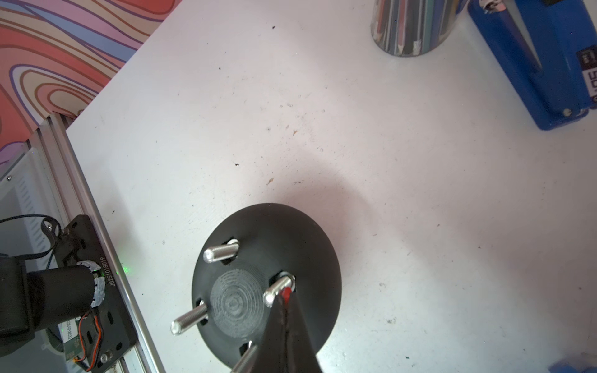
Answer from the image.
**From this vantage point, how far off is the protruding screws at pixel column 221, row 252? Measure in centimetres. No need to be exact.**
12 cm

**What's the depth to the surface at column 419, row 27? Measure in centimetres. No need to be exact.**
21 cm

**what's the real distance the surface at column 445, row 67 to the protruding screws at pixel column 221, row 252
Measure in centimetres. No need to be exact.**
28 cm

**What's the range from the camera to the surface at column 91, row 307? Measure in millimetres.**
267 mm

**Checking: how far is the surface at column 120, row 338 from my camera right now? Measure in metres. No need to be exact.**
0.26 m

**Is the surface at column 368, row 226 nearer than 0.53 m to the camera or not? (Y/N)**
Y

